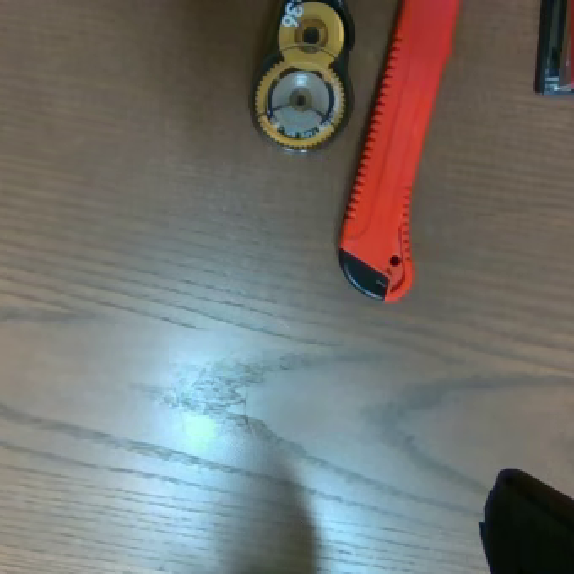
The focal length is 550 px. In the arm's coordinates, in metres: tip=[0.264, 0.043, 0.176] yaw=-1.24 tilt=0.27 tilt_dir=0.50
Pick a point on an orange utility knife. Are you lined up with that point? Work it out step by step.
Orange utility knife: at (375, 242)
Where the gripper would land: (241, 301)
Offset right in the image ≈ 0.063 m
Offset up in the image ≈ 0.032 m
Image right, in the arm's axes = (cos(yaw), sin(yaw)) = (cos(-1.24), sin(-1.24)) = (0.325, -0.946)
Image up, in the arm's axes = (-sin(yaw), cos(yaw)) = (0.946, 0.325)
Move = offset right · image right + offset up · image up = 0.063 · (0.325, -0.946) + 0.032 · (0.946, 0.325) = (0.051, -0.049) m
New position = tip + move = (0.264, 0.043) + (0.051, -0.049) = (0.315, -0.006) m
Distance to move = √(0.051² + (-0.049)²) = 0.071 m
Lined up (within 0.02 m)? 0.071 ≥ 0.02, so no
